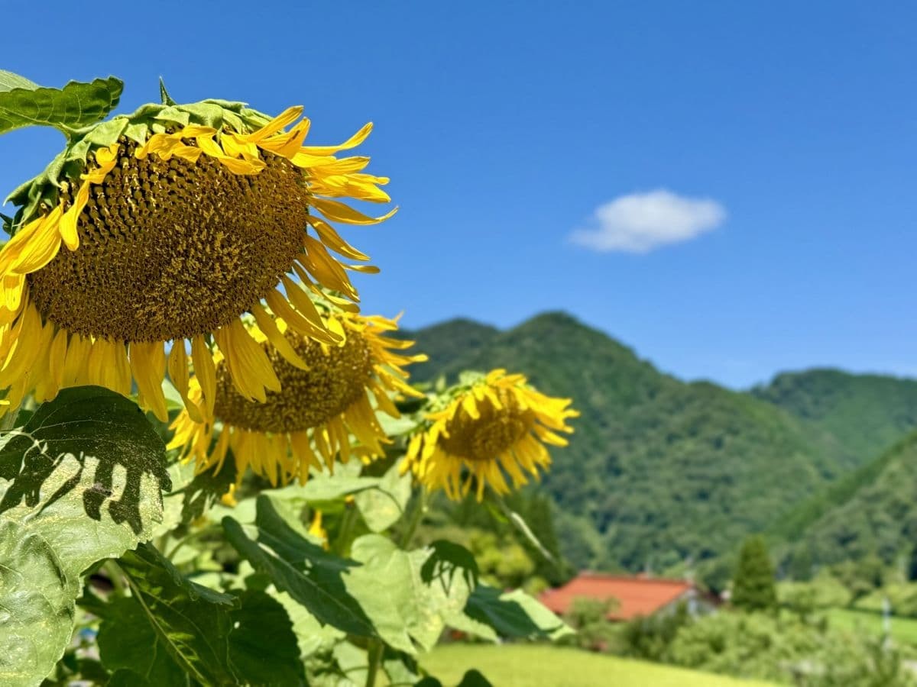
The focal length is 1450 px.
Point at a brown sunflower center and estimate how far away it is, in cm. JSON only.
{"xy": [174, 247], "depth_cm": 94.4}
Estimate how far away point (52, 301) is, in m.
0.955
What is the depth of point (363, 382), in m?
1.293
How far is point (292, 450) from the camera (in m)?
1.306
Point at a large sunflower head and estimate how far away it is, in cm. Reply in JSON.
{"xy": [302, 399], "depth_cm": 124.6}
